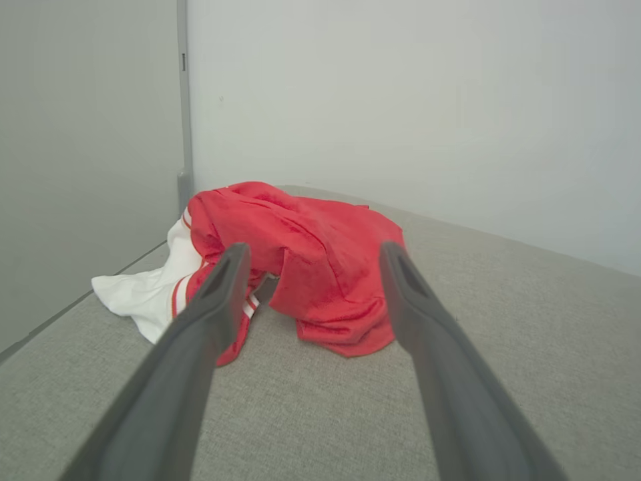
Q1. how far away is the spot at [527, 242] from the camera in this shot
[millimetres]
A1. 638 millimetres.

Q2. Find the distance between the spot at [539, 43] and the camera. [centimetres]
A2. It's 50 centimetres away.

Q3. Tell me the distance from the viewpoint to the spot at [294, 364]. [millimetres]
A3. Approximately 249 millimetres.

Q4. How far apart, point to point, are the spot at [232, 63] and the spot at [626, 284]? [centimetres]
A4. About 81 centimetres apart.

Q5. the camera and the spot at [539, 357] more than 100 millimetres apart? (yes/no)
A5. yes

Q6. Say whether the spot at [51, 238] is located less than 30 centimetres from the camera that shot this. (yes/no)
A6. no

